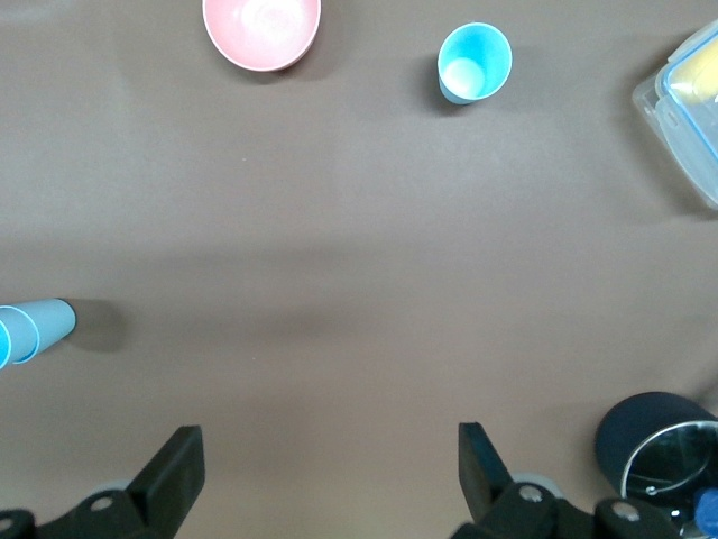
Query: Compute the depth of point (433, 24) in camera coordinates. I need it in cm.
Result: 52.6
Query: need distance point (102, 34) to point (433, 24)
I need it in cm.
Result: 42.5
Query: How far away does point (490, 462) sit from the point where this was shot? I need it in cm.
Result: 12.0
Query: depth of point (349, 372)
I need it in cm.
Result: 61.1
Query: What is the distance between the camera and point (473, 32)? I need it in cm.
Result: 48.0
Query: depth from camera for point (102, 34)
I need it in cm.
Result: 55.8
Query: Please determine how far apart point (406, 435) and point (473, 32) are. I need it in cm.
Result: 52.4
